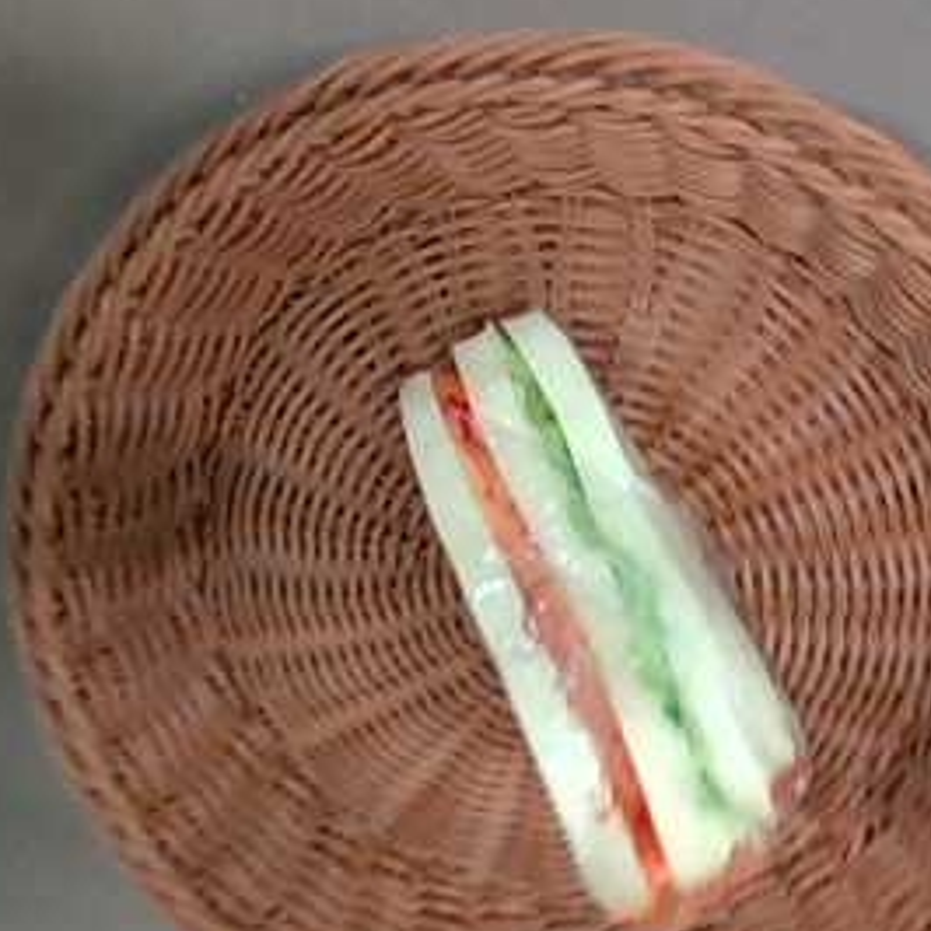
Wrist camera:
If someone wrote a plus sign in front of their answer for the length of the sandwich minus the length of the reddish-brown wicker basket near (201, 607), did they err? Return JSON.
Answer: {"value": "yes"}
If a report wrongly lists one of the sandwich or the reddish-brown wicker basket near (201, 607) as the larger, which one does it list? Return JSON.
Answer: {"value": "the sandwich"}
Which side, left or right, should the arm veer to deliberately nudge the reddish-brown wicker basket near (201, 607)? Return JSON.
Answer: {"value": "left"}
